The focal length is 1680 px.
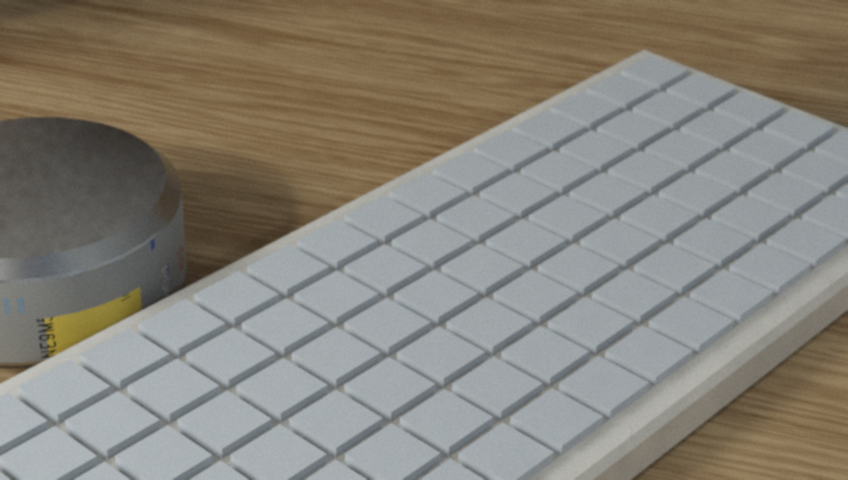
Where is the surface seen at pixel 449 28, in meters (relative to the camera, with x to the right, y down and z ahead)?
(0.010, -0.080, 0.635)

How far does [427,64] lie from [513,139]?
0.300 ft

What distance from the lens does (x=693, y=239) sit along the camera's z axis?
0.479m

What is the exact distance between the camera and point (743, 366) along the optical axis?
438 mm

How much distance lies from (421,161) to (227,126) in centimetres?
6.9

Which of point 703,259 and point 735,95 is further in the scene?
point 735,95

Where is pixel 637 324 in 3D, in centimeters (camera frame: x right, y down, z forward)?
(5.7, 2.3, 44.8)

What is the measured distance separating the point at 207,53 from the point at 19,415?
0.235 m

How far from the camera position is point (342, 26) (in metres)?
0.634

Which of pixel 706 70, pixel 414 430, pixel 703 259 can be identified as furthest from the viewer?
pixel 706 70

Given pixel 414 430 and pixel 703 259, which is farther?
pixel 703 259

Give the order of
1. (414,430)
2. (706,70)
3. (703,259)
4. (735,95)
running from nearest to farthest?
(414,430) < (703,259) < (735,95) < (706,70)

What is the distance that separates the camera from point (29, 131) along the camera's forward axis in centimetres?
48.7

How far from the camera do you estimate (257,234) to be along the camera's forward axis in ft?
1.668

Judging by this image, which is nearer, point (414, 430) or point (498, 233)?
point (414, 430)

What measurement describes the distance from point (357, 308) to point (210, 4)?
0.778ft

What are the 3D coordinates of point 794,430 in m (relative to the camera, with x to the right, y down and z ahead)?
(0.096, 0.049, 0.434)

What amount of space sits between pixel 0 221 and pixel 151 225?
0.130 ft

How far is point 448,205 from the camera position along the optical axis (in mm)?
495

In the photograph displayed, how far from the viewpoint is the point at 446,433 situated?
403 mm

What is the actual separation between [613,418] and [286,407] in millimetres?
80

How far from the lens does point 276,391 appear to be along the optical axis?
1.362 feet

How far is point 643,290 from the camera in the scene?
45.7 cm
